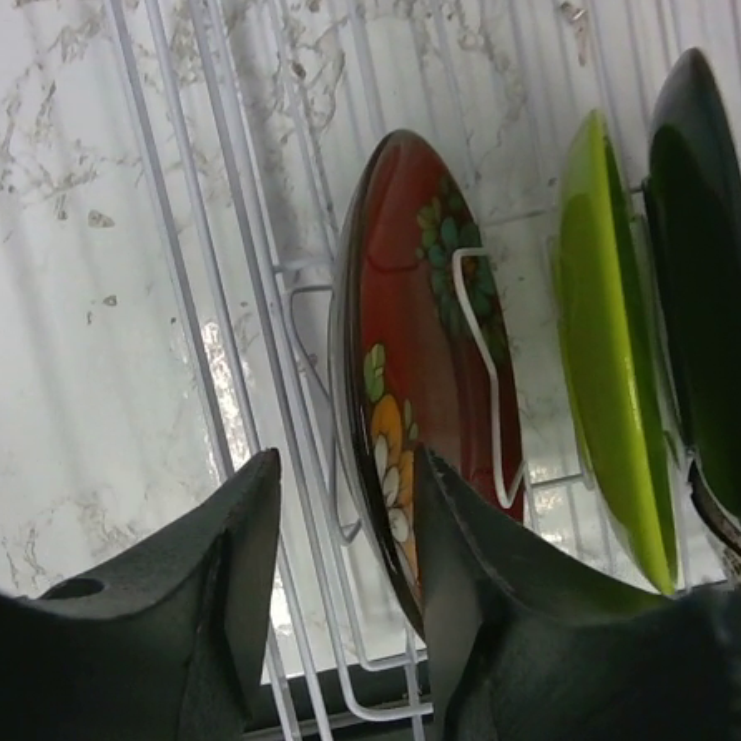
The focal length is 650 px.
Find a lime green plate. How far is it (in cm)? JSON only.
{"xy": [602, 298], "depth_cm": 14.8}
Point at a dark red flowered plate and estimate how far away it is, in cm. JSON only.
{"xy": [411, 381], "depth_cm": 16.7}
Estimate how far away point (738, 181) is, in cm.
14.1
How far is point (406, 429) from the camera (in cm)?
16.1
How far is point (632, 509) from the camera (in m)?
0.158
